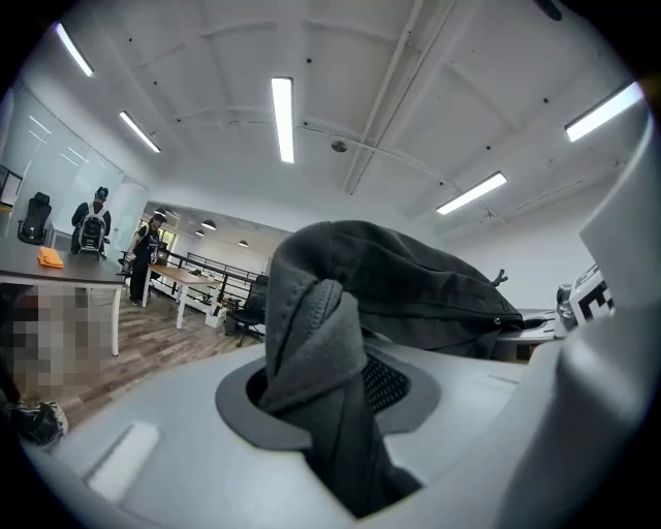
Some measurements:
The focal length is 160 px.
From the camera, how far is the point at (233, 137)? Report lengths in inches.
around 100.0 inches
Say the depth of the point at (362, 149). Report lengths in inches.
around 90.3 inches
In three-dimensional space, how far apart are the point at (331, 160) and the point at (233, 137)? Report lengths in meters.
around 2.205 meters
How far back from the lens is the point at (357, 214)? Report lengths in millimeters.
around 3518 millimeters
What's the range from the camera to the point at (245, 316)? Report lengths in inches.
around 92.9 inches
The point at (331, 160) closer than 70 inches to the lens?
nope
